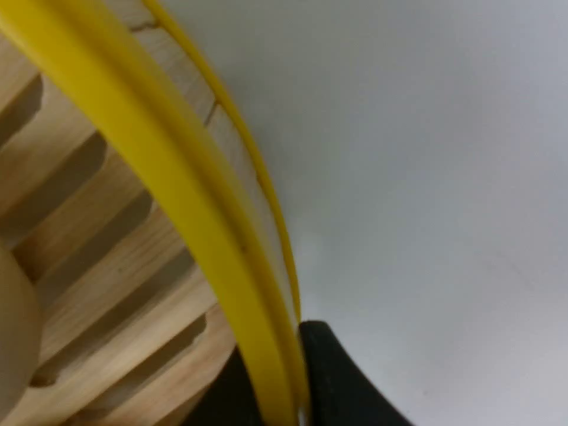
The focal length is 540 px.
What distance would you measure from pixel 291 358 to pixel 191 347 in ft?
0.16

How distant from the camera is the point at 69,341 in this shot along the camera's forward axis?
0.12 m

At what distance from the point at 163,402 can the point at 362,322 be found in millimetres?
68

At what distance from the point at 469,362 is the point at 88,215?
0.420 ft

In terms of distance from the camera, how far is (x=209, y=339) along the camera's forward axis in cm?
11.9

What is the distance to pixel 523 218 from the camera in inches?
6.13

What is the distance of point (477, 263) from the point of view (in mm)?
161

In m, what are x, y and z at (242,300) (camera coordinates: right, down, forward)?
(-0.006, 0.012, 0.070)

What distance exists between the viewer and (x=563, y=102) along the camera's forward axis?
14.4 cm

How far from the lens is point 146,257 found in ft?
0.37

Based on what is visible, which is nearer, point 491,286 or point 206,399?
point 206,399

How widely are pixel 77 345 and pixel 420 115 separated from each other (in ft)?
0.34

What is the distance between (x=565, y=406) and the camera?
182mm

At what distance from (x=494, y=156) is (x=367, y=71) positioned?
1.68 inches

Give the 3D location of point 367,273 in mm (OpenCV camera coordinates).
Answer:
(25, 18, 160)

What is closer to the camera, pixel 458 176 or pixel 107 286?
pixel 107 286

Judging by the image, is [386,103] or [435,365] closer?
[386,103]

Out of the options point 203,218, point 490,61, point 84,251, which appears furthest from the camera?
point 490,61

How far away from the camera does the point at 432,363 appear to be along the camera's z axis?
173 millimetres

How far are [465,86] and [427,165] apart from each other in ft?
0.07

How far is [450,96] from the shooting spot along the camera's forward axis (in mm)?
142

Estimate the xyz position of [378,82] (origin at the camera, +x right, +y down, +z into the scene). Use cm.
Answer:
(2.4, -3.3, 13.9)

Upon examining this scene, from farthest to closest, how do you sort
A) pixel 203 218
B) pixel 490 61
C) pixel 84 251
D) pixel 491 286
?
pixel 491 286
pixel 490 61
pixel 84 251
pixel 203 218
